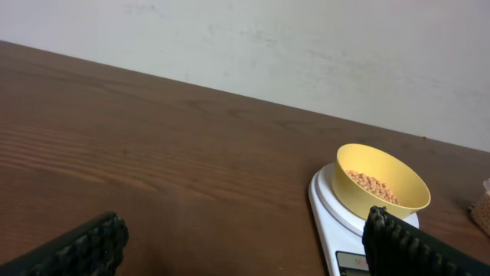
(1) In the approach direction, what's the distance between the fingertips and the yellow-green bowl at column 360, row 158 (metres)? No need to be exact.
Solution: 0.25
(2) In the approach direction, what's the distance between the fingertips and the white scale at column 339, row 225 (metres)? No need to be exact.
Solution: 0.16
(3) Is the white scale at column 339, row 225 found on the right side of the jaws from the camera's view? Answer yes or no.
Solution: yes
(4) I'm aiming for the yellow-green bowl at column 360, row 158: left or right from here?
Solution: right
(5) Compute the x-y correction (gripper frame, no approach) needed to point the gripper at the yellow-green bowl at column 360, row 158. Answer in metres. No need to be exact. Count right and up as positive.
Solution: (0.17, -0.12)
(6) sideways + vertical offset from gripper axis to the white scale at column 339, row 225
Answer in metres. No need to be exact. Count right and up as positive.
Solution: (0.11, -0.16)
